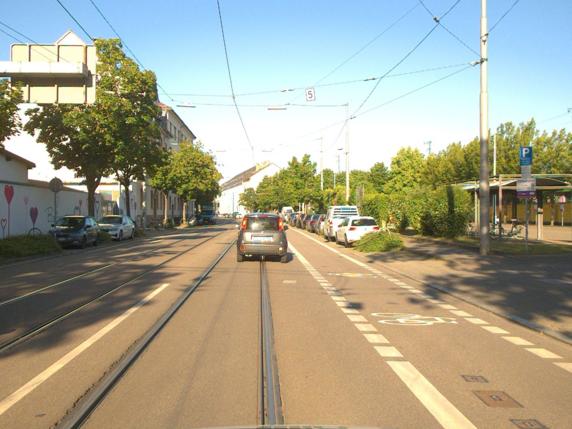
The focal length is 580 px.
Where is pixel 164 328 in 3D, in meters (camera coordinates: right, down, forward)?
(-1.67, 1.49, 7.87)

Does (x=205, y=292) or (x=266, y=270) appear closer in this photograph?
(x=205, y=292)

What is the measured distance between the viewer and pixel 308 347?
22.0 ft

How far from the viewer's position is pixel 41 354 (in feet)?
20.6

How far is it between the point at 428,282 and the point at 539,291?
9.45 ft

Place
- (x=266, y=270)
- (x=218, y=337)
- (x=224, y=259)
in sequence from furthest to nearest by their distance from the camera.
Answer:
1. (x=224, y=259)
2. (x=266, y=270)
3. (x=218, y=337)

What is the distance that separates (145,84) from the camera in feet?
106

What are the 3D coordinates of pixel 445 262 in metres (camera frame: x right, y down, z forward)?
(4.99, 1.44, 18.14)

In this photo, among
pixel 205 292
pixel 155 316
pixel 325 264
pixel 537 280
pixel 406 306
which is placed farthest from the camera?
pixel 325 264

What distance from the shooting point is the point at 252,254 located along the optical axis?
17596 mm

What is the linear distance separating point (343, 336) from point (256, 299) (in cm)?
315

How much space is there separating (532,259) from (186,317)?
12.4m

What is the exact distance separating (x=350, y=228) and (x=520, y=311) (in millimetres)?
18805

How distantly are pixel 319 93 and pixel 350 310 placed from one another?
1202 centimetres

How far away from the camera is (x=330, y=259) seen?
2045 centimetres

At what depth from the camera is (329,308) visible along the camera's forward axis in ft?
31.3

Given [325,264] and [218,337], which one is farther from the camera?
[325,264]

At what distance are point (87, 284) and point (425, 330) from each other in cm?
778

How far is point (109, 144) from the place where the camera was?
30821 mm

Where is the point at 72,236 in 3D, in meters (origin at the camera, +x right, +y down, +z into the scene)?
(-9.80, 0.96, 26.30)

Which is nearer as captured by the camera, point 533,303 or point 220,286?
point 533,303

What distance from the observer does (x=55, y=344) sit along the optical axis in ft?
22.4

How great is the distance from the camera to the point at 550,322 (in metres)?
8.63
